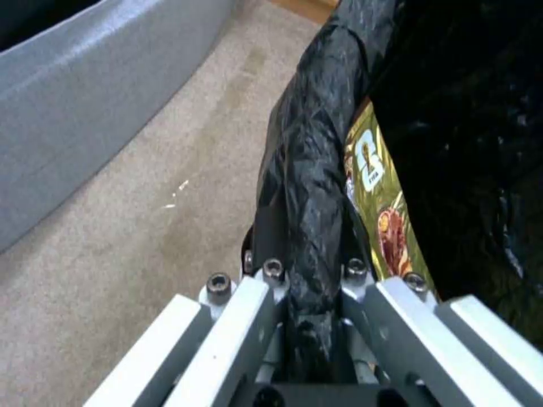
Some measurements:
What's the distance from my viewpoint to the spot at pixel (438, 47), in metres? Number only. 0.189
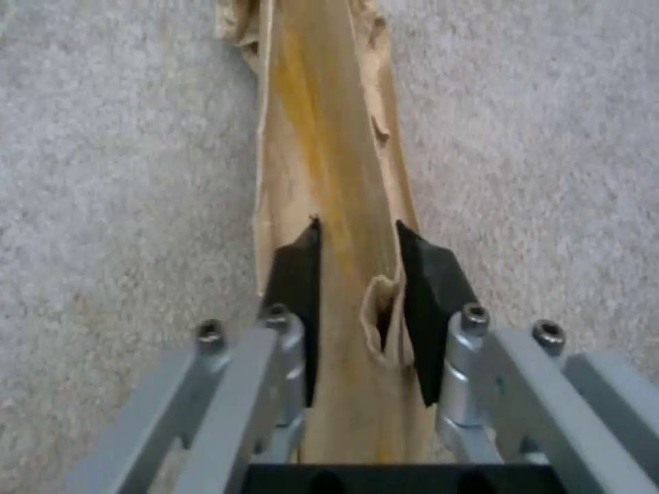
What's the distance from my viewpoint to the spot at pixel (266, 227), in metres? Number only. 0.135
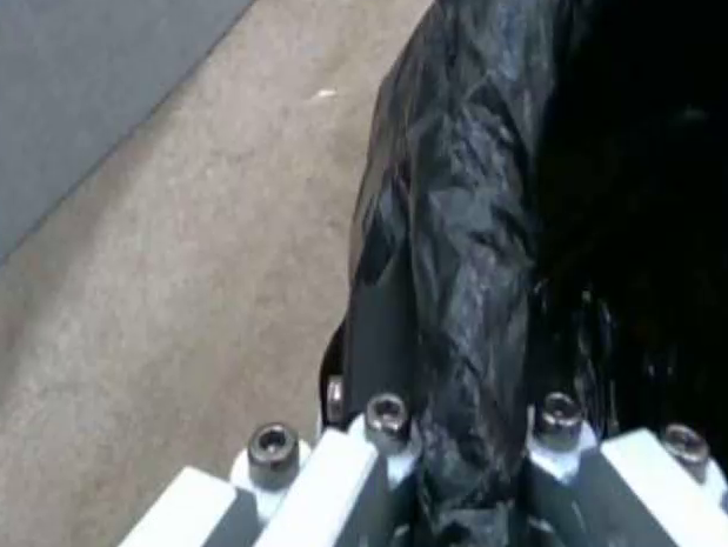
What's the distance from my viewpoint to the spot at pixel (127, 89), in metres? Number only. 0.547
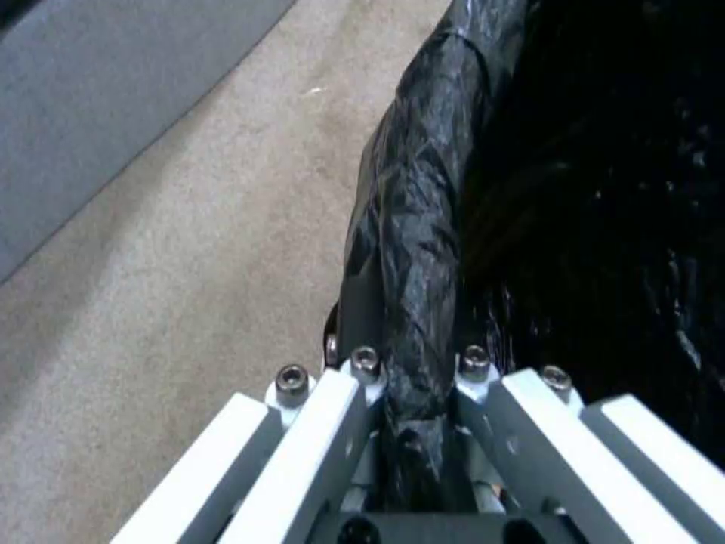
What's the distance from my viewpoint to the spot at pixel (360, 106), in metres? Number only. 0.590
